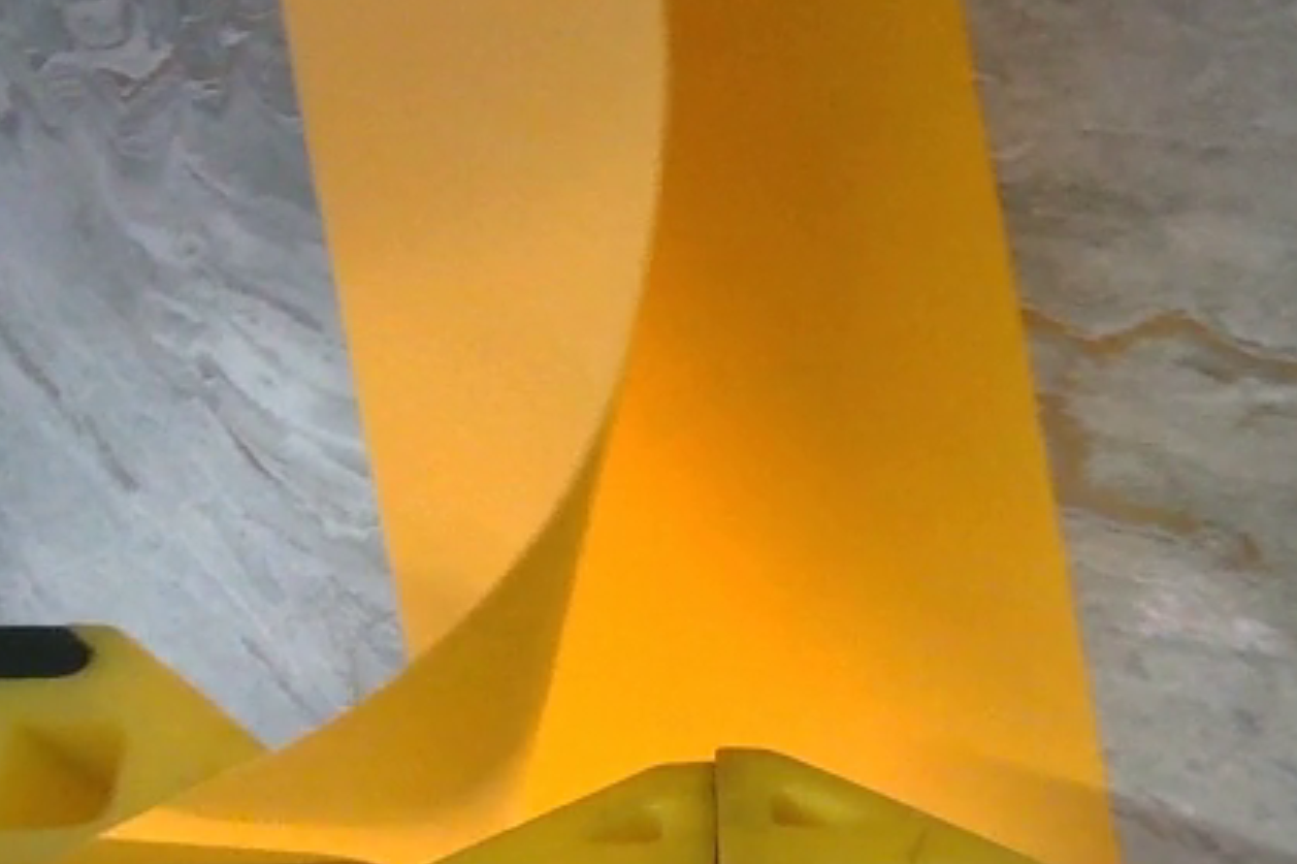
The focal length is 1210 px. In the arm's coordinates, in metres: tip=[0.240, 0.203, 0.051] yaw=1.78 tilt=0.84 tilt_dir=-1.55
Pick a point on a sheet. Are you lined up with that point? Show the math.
Sheet: at (763, 236)
Going straight down, the gripper lands at: (972, 658)
Offset right in the image ≈ -0.026 m
Offset up in the image ≈ 0.037 m
Image right, in the arm's axes = (cos(yaw), sin(yaw)) = (cos(1.78), sin(1.78)) = (-0.208, 0.978)
Image up, in the arm's axes = (-sin(yaw), cos(yaw)) = (-0.978, -0.208)
Move = offset right · image right + offset up · image up = -0.026 · (-0.208, 0.978) + 0.037 · (-0.978, -0.208) = (-0.031, -0.033) m
New position = tip + move = (0.240, 0.203) + (-0.031, -0.033) = (0.209, 0.170) m
Length of the move = √((-0.031)² + (-0.033)²) = 0.045 m
Lined up (within 0.02 m)? 0.045 ≥ 0.02, so no
